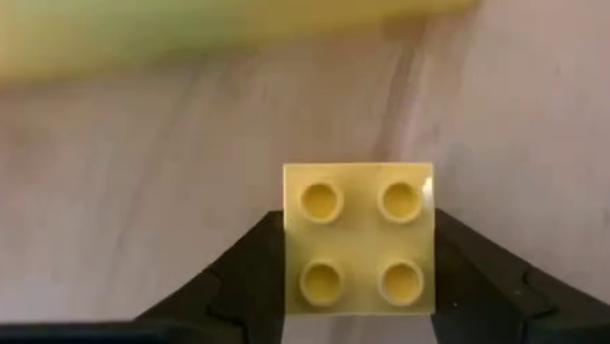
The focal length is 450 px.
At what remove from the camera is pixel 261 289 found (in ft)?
0.23

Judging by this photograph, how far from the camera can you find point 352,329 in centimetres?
11.2

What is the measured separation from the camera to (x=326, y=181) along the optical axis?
0.298 feet

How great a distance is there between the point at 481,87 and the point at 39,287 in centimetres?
12.2

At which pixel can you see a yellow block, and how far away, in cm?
(361,236), 9.1 cm

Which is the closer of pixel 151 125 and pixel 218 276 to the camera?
pixel 218 276

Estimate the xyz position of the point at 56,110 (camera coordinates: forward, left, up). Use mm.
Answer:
(112, 63, 16)

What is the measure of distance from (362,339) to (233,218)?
4.4 cm

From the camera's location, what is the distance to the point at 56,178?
0.369 feet

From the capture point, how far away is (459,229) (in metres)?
0.09

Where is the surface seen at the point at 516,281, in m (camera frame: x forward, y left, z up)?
(0.070, -0.033, -0.017)

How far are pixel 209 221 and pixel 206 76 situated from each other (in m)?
0.04

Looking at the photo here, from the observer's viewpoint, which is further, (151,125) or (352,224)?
(151,125)

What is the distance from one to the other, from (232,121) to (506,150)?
0.07 meters

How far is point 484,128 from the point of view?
0.364 ft

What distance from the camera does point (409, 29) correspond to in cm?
11.1

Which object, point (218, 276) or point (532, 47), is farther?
point (532, 47)

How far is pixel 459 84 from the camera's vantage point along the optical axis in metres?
0.11

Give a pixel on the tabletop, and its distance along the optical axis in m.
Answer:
(586, 106), 0.111 m
